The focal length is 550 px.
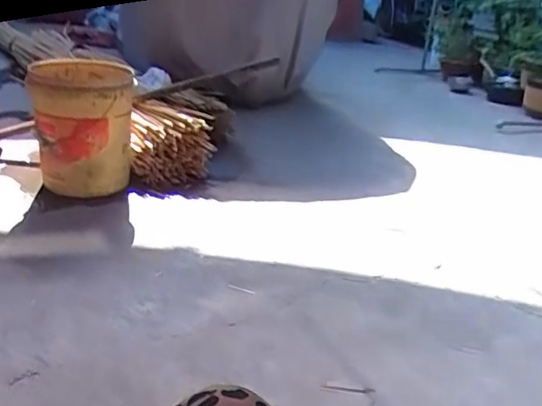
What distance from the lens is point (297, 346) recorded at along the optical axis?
109.2 cm

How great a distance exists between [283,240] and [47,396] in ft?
2.527

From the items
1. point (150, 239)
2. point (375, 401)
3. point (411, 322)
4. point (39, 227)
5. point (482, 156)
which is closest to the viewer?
point (375, 401)

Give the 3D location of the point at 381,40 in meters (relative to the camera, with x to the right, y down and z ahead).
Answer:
(0.524, -0.771, 2.613)

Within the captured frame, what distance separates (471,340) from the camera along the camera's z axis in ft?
3.794

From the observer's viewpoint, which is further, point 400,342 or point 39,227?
point 39,227

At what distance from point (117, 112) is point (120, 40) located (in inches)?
45.99

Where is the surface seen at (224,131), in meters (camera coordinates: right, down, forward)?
(-0.157, -0.243, 1.871)

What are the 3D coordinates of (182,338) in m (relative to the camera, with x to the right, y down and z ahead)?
(-0.170, 0.260, 1.062)

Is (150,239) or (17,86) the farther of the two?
(17,86)

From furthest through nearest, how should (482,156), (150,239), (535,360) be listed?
(482,156)
(150,239)
(535,360)

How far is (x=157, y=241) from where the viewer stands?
1.569 m

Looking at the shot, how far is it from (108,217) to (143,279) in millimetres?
233

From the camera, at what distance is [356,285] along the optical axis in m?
1.322

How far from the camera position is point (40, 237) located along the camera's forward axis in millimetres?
1332

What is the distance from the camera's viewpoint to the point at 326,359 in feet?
3.519

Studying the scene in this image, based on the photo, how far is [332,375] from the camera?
1.039 metres

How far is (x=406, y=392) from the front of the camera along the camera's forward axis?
40.46 inches

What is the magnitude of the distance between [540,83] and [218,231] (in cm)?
146.5

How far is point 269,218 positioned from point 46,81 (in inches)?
26.62

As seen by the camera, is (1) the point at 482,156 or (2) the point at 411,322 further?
(1) the point at 482,156

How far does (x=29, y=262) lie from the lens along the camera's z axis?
1.194 m

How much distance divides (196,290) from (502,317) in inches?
26.71
